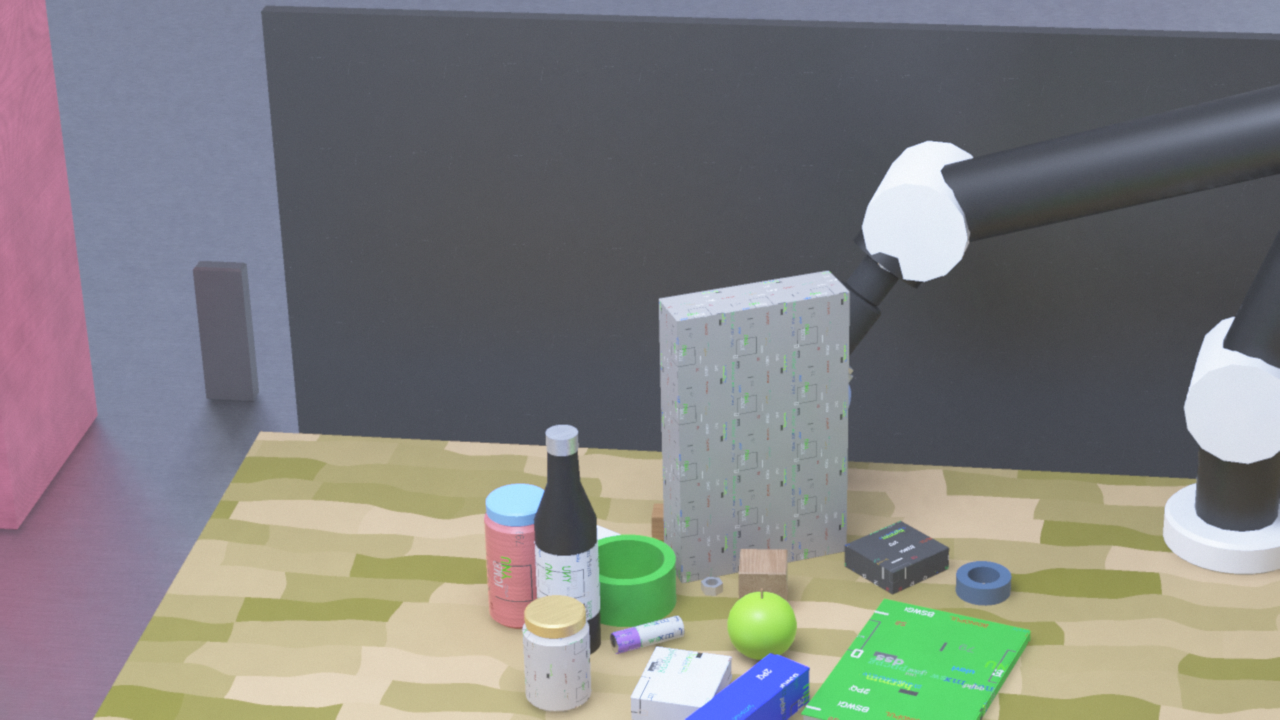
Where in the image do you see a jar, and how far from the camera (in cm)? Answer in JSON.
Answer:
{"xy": [511, 552], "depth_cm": 261.2}

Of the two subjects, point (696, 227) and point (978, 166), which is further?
point (696, 227)

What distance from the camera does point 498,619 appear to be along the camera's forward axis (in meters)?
2.656

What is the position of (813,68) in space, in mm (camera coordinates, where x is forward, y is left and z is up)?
(2942, -188, 316)

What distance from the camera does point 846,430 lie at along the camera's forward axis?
271.2 centimetres

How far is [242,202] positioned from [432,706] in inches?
110.89

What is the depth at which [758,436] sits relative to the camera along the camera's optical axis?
268.1 centimetres

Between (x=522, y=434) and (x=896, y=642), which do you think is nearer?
(x=896, y=642)

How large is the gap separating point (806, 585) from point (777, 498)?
3.61 inches

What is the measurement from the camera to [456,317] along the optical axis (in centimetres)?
314.4

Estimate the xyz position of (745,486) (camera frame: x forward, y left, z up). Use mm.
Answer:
(2701, -105, -126)

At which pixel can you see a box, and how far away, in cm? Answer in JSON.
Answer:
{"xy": [754, 422], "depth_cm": 267.2}

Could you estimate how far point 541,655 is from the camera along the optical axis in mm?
2493

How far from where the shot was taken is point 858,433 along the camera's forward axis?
123.34 inches

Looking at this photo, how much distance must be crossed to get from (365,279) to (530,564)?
632mm

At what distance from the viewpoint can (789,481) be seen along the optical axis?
271.6 cm

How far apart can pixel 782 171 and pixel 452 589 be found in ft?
2.044

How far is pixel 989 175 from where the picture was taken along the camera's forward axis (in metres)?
2.725

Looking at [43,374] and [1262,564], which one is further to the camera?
[43,374]
